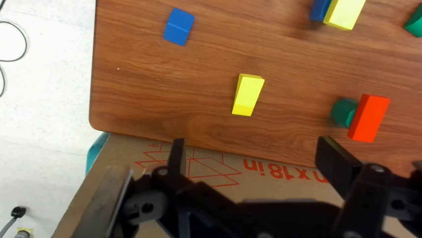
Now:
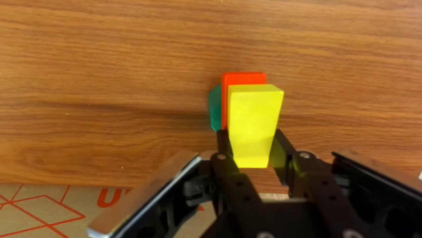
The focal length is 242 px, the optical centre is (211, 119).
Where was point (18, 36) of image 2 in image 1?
[239, 59]
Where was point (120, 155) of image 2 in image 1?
[268, 136]
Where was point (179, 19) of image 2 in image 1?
[330, 60]
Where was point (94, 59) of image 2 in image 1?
[275, 77]
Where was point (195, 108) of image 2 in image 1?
[323, 111]
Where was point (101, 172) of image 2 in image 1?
[253, 145]
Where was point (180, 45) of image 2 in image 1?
[326, 74]
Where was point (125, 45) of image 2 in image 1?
[295, 71]
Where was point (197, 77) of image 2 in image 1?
[330, 93]
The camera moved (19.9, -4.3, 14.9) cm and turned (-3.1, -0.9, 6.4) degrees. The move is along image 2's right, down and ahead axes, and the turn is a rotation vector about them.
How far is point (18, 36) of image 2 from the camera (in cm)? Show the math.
Same point in image 1: (239, 59)
Lens distortion: small
Corrected for the turn = (239, 59) rotated by (3.1, 0.9, -6.4) degrees = (236, 42)
Parallax in x = 236 - 18 = 218 px
Pixels from centre = 236 - 211 = 25 px
Depth = (focal length * move right - pixels from centre * move ahead) / parallax = (242 * 19.9 - 25 * 14.9) / 218 = (4815.8 - 372.5) / 218 = 4443.3 / 218 = 20.4 cm
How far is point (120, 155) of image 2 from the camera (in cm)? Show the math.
Same point in image 1: (268, 136)
Lens distortion: small
Corrected for the turn = (268, 136) rotated by (3.1, 0.9, -6.4) degrees = (273, 116)
Parallax in x = 273 - 120 = 153 px
Pixels from centre = 273 - 211 = 62 px
Depth = (focal length * move right - pixels from centre * move ahead) / parallax = (242 * 19.9 - 62 * 14.9) / 153 = (4815.8 - 923.8) / 153 = 3892 / 153 = 25.4 cm
